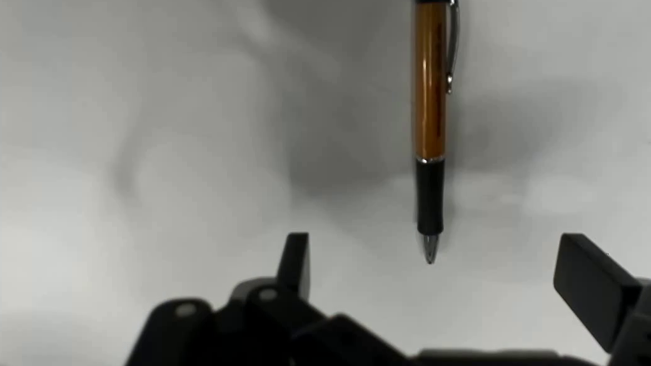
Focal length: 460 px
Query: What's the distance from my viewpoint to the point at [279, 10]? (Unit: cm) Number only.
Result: 18.6
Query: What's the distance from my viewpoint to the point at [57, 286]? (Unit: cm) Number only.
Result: 25.0
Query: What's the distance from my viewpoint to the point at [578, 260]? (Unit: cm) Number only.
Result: 14.0
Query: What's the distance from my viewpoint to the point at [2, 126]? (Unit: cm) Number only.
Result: 21.9
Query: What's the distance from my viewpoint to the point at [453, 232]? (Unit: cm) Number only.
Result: 21.4
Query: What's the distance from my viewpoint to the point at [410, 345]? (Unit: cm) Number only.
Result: 24.1
